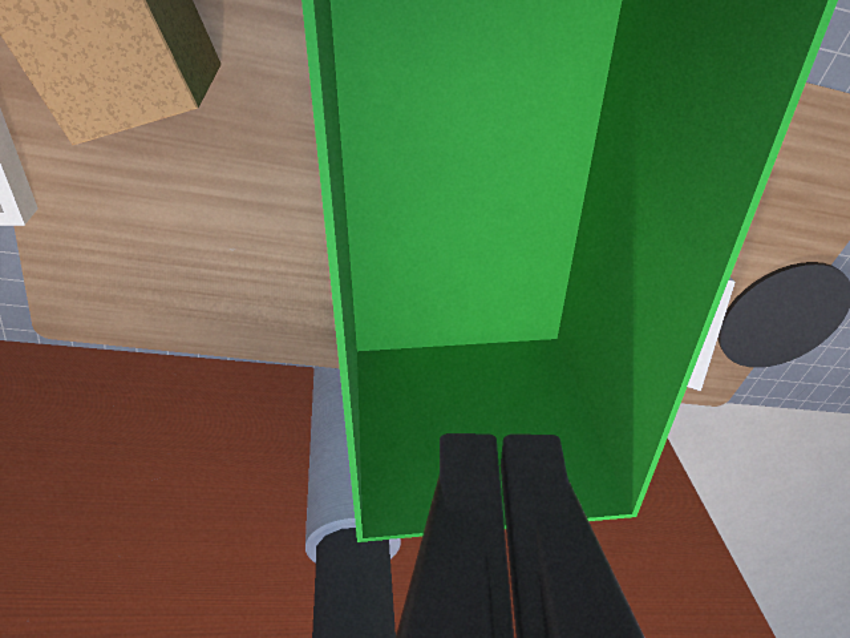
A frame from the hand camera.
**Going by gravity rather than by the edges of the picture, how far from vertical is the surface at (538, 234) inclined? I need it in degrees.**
90

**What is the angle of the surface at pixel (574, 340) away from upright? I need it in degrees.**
0

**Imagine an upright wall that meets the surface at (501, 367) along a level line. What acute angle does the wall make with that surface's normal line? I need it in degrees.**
90

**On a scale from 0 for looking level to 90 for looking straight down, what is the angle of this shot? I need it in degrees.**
51

